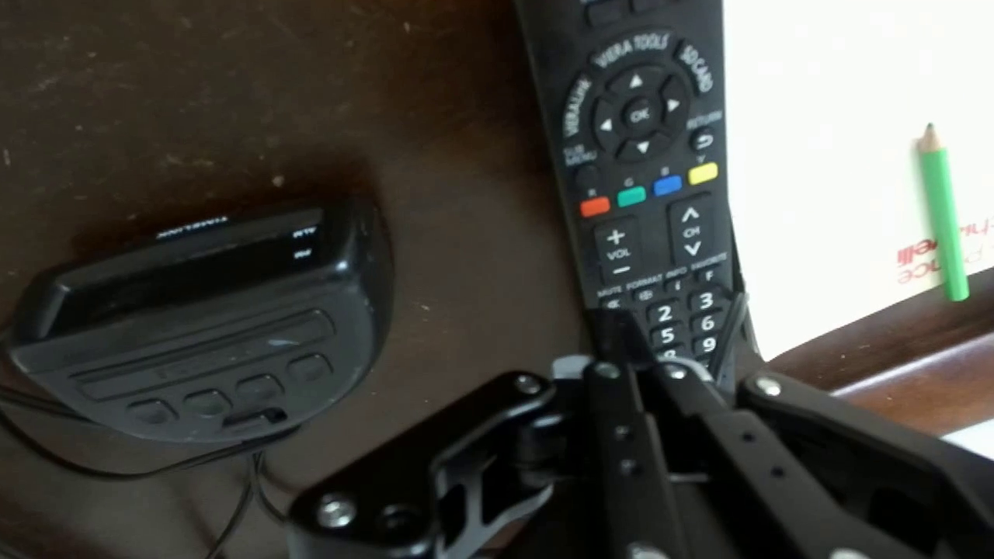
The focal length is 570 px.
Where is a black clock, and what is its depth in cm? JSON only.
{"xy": [210, 318], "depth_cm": 14.7}
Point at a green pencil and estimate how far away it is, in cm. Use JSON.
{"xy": [945, 220], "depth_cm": 20.0}
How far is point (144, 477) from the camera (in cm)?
22.5
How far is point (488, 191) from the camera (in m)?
0.184
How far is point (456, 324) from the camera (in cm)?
21.5
